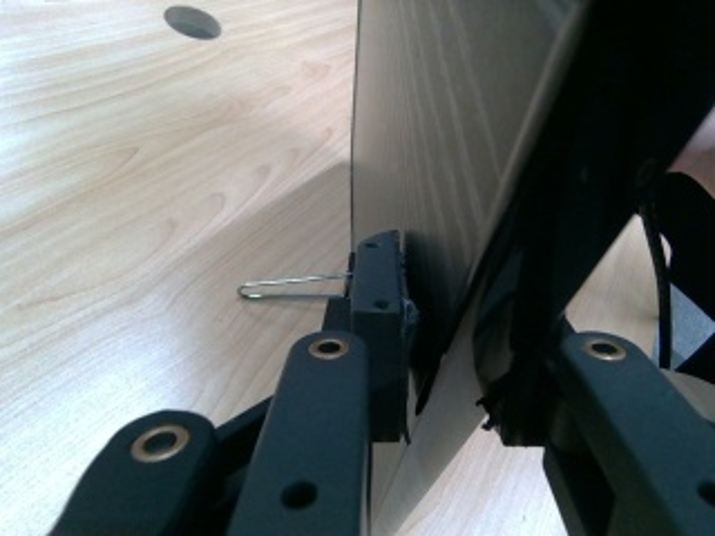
### What's the straight distance from pixel (153,139) over to the binder clip at (378,295)?
Options: 17.2 cm | 31.6 cm
31.6 cm

### Which is at a greater distance from the camera, pixel (501,383) or pixel (182,237)?
Options: pixel (501,383) | pixel (182,237)
pixel (182,237)

### How far away does the binder clip at (378,295) sit from the point where this was shot?
Options: 58.2 cm | 16.7 cm | 8.9 cm | 31.2 cm
8.9 cm

### Measure pixel (182,237) to pixel (620,385), straight line.
Options: 29.1 cm | 195.3 cm | 103.6 cm | 54.9 cm
29.1 cm

### Check if pixel (620,385) is closer to camera than pixel (320,41).
Options: Yes | No
Yes

